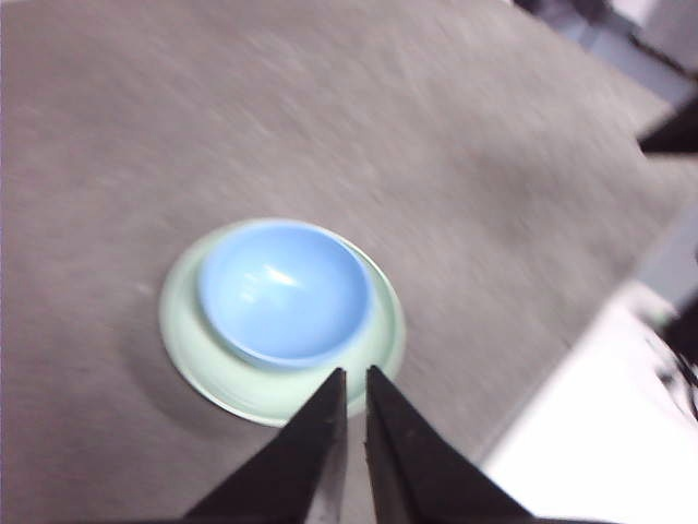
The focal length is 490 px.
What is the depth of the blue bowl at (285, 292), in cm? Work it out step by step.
Actual span ≈ 13.5 cm
Edges: (235, 232), (336, 354)
Apparent span = √((336 − 235)² + (354 − 232)²) = 158 px
Depth = focal length × actual span / apparent span = 490 × 13.5 / 158 = 41.9 cm
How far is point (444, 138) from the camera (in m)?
0.68
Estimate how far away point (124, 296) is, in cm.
42.6
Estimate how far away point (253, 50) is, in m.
0.70
